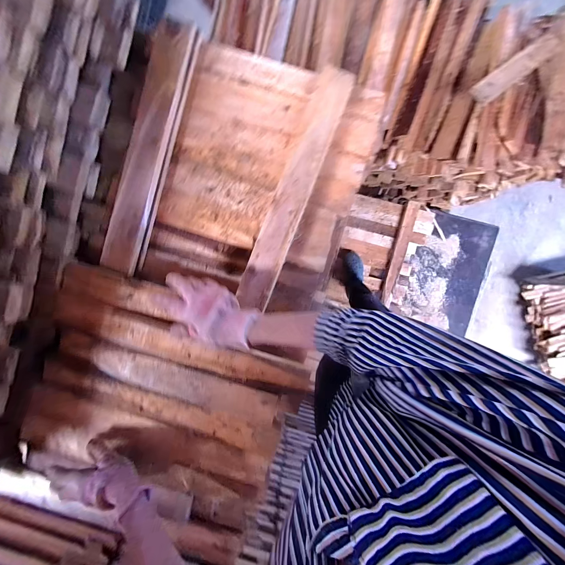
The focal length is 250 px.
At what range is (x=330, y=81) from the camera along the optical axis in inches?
18.64

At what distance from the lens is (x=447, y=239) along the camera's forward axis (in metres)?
1.486

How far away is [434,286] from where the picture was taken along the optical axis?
1.487m

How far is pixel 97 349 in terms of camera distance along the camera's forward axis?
1.613 ft

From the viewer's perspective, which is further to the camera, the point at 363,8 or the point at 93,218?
the point at 363,8

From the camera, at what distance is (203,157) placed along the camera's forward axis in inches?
20.76

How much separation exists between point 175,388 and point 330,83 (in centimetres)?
65.1

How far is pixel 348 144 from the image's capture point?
518mm

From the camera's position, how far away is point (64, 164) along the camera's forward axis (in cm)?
44.3

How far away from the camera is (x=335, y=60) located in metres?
0.843

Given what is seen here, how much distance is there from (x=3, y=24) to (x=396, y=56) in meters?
0.978

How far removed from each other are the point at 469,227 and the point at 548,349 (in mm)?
1287

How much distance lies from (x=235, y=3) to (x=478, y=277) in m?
1.682

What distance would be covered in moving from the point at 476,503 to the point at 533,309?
8.391 feet

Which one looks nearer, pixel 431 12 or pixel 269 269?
pixel 269 269

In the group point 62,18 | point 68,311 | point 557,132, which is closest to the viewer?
point 62,18

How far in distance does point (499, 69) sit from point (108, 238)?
4.116 feet

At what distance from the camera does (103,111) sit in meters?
0.493

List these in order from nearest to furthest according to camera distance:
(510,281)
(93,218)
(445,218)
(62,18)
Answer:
(62,18), (93,218), (445,218), (510,281)

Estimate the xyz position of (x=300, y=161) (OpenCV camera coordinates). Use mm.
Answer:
(35, -234, 486)

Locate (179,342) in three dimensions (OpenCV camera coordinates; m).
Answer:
(-0.194, 0.113, 0.471)

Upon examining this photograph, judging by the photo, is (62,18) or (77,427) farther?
(77,427)

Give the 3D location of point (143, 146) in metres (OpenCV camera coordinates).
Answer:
(-0.274, -0.267, 0.494)
